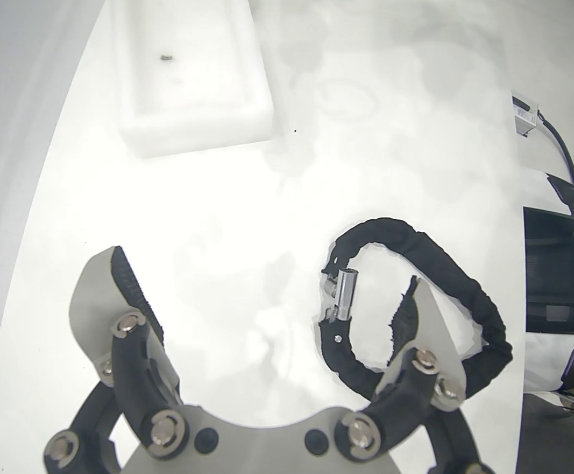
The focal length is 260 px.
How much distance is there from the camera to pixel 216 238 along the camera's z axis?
0.28m

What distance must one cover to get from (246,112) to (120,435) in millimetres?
350

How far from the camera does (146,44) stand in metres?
0.31

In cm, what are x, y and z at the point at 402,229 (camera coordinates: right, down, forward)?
(12.4, -0.7, 28.8)

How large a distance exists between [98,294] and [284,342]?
0.21 m

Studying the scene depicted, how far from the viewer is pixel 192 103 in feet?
1.00

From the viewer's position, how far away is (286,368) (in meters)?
0.26

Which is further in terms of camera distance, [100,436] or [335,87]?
[335,87]

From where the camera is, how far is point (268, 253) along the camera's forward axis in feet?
0.94

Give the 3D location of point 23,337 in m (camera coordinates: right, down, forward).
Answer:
(-0.279, 0.105, 0.227)

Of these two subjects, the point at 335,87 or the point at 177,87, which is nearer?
the point at 177,87

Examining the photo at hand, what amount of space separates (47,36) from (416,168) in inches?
64.03

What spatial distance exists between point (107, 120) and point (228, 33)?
18.8cm

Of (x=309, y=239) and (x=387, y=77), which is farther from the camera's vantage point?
(x=387, y=77)

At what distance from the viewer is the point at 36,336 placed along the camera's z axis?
9.05 inches

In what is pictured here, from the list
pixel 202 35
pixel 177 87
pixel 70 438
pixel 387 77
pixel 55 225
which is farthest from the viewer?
pixel 387 77

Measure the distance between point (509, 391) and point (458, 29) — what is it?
0.50m

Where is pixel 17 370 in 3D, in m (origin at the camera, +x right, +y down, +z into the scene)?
(-0.282, 0.138, 0.219)

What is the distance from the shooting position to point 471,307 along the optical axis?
0.28 meters

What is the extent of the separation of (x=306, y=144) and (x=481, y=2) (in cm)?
41.5

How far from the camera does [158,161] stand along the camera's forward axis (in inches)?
11.61

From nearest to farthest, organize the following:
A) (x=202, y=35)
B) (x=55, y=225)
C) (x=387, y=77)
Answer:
(x=55, y=225), (x=202, y=35), (x=387, y=77)

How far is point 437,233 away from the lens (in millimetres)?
319
